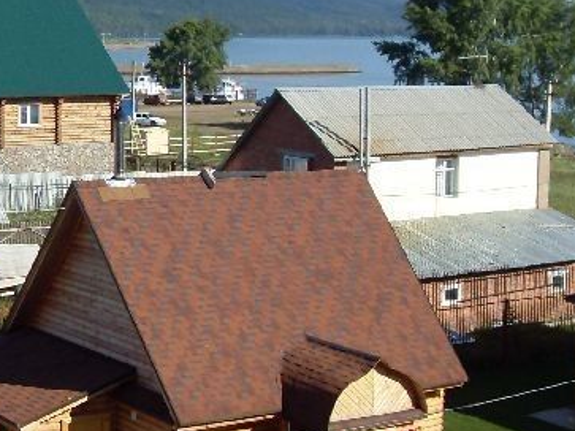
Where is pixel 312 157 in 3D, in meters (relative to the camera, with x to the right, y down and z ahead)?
(0.72, -1.64, 38.07)

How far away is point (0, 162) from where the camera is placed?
170ft

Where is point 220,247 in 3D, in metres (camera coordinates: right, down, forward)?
(-1.08, 0.52, 21.66)

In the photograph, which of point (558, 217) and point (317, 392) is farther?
point (558, 217)

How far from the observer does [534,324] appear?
1214 inches

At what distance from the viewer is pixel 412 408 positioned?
65.8 ft

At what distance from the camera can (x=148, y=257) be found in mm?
20812

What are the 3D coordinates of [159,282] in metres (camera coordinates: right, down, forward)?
(-1.97, 1.03, 20.59)

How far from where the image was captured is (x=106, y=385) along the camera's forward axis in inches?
789

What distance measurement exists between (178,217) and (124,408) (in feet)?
10.7

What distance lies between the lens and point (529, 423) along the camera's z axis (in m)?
25.9

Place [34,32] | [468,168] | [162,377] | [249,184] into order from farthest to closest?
[34,32] > [468,168] > [249,184] > [162,377]

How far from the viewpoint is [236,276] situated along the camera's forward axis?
21.4 metres

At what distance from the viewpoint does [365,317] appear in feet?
71.9

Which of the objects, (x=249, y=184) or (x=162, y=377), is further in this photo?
(x=249, y=184)

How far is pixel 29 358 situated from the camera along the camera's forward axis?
70.8ft

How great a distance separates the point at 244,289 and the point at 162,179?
250 centimetres

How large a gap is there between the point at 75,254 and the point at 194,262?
2.05 metres

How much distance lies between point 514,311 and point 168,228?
1203 centimetres

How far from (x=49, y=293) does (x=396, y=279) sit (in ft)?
19.2

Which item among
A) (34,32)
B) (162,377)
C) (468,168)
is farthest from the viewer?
(34,32)

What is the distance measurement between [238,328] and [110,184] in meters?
3.22

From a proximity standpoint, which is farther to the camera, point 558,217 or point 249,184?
point 558,217
